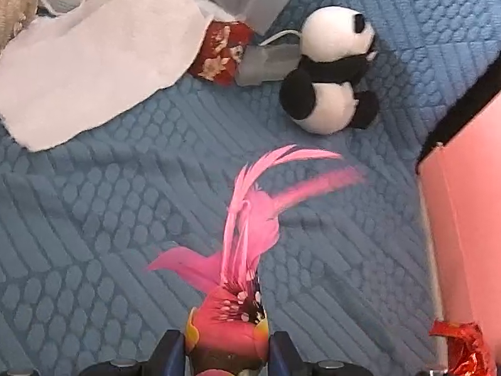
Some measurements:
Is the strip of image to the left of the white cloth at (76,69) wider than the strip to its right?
No

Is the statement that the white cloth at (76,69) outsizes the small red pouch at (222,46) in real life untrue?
No

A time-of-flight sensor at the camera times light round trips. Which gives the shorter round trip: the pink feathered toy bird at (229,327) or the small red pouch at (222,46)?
The pink feathered toy bird

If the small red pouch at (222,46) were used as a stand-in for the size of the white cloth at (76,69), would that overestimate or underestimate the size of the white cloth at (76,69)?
Underestimate

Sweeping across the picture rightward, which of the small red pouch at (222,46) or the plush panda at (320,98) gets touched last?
The plush panda

